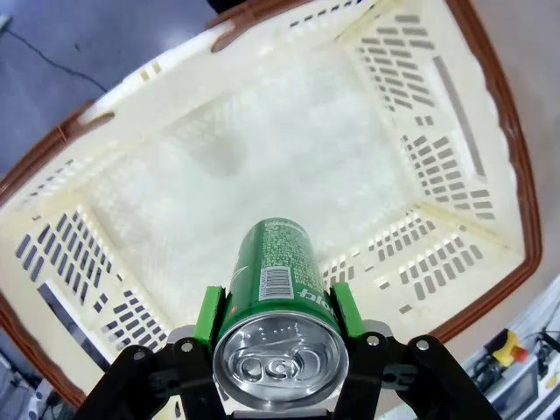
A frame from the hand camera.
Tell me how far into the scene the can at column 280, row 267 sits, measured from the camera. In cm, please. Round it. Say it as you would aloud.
thirteen centimetres
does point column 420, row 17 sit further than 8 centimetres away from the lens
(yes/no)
yes
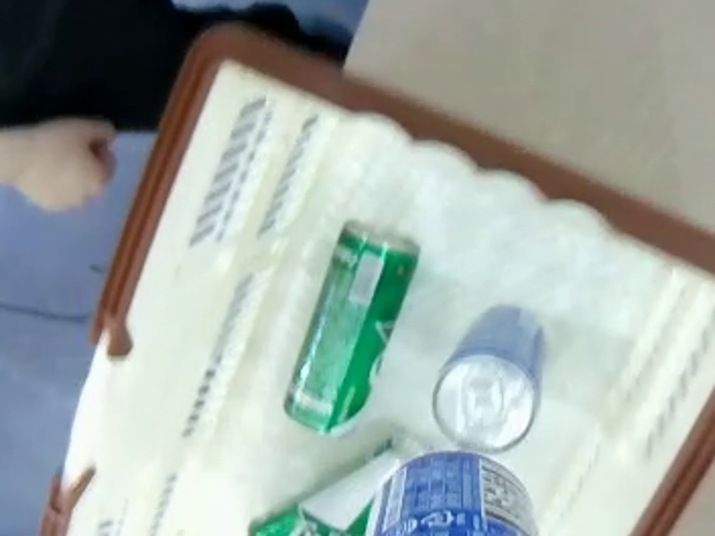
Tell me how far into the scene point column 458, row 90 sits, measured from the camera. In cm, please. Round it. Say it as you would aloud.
thirty-nine centimetres
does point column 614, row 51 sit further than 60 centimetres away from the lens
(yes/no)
no
